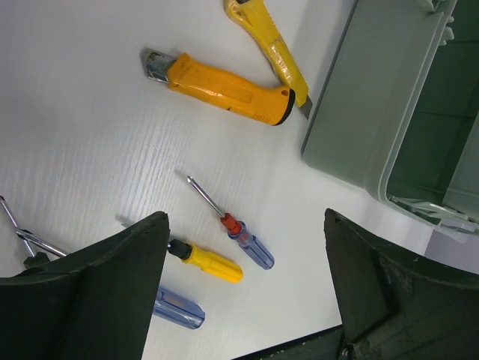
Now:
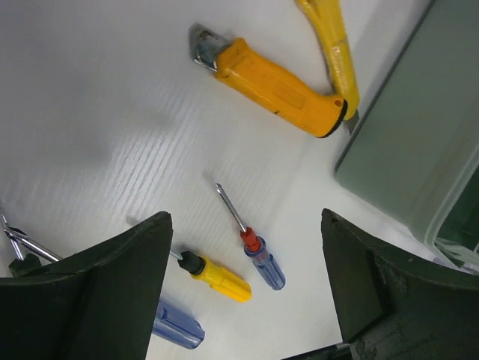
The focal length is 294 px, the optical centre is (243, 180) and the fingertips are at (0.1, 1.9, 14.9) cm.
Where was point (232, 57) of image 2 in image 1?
[178, 69]
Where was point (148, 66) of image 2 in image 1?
[111, 88]
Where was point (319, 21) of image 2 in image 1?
[252, 27]
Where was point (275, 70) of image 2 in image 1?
[218, 74]
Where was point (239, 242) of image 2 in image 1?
[222, 228]
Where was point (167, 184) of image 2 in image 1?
[146, 183]
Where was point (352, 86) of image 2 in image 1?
[296, 76]
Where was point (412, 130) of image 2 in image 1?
[356, 105]
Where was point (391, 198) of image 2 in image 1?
[348, 167]
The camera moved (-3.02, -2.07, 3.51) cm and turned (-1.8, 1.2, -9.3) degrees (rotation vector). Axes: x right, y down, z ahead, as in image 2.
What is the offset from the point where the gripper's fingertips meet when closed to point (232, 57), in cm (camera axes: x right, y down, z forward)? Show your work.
Match in image 1: (178, 69)
Lens distortion: small
Corrected for the turn = (178, 69) rotated by (1.8, -1.2, 9.3) degrees = (191, 48)
Shift in x = 191 - 232 = -41 px
Pixels from centre = 191 - 243 = -52 px
Depth = (focal length · move right - pixels from centre · move ahead) / shift = (294 · (-3.02) - (-52) · 3.51) / (-41) = (-887.88 - (-182.52)) / (-41) = -705.36 / (-41) = 17.2 cm
Right of the camera = (x - centre x) · depth / focal length = (232 - 243) · 17.2 / 294 = -0.6 cm
Down from the camera = (y - centre y) · depth / focal length = (57 - 180) · 17.2 / 294 = -7.2 cm
From the fingertips = (right, down, depth) - fingertips = (-0.6, -7.2, 17.2) - (0.1, 1.9, 14.9) = (-0.7, -9.1, 2.3) cm
Between the fingers? no
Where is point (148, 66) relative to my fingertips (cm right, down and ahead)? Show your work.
Match in image 1: (111, 88)
Lens distortion: small
Corrected for the turn = (111, 88) rotated by (1.8, -1.2, 9.3) degrees = (120, 56)
Shift in x = 120 - 148 = -28 px
Pixels from centre = 120 - 243 = -123 px
Depth = (focal length · move right - pixels from centre · move ahead) / shift = (294 · (-3.02) - (-123) · 3.51) / (-28) = (-887.88 - (-431.73)) / (-28) = -456.15 / (-28) = 16.3 cm
Right of the camera = (x - centre x) · depth / focal length = (148 - 243) · 16.3 / 294 = -5.3 cm
Down from the camera = (y - centre y) · depth / focal length = (66 - 180) · 16.3 / 294 = -6.3 cm
From the fingertips = (right, down, depth) - fingertips = (-5.3, -6.3, 16.3) - (0.1, 1.9, 14.9) = (-5.4, -8.2, 1.4) cm
Between the fingers? no
